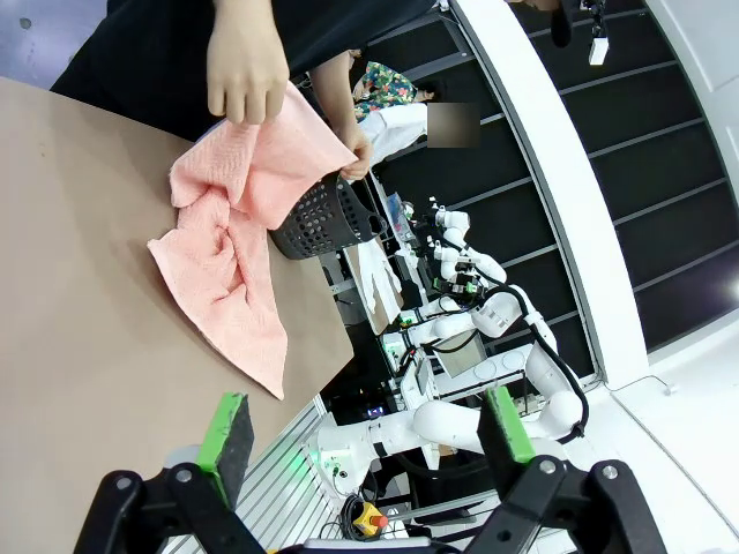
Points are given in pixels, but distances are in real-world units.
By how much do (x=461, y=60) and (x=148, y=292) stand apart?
4186 millimetres

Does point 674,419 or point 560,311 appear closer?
point 674,419

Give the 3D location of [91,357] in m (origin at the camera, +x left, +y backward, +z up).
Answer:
(0.306, -0.389, -0.081)

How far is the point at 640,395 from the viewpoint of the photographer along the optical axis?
11.266ft

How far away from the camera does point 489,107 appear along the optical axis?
385.9 centimetres

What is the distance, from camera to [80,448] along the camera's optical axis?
1.074ft

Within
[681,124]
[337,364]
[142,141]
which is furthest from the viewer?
[681,124]

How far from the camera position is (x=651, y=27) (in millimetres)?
3124

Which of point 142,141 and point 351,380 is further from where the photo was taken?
point 351,380

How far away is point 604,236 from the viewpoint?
367.4 centimetres

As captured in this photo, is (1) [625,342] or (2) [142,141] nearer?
(2) [142,141]

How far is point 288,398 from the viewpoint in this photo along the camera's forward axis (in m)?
0.792

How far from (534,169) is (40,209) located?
416.3cm

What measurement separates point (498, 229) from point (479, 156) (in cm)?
76.9

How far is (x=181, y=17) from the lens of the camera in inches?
20.95

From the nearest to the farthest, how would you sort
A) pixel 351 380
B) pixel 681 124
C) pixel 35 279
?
pixel 35 279
pixel 351 380
pixel 681 124

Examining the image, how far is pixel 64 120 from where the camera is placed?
16.80 inches

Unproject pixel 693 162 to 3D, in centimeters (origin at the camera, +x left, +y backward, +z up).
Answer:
(-339.3, -331.1, 127.0)

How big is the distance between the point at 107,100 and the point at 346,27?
1.500ft

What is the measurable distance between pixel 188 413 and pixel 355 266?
1.642 m

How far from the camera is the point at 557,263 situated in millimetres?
4078

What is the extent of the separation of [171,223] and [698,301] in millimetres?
4865

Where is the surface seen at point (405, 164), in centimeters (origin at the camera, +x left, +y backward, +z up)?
(-38.5, -420.6, 123.2)
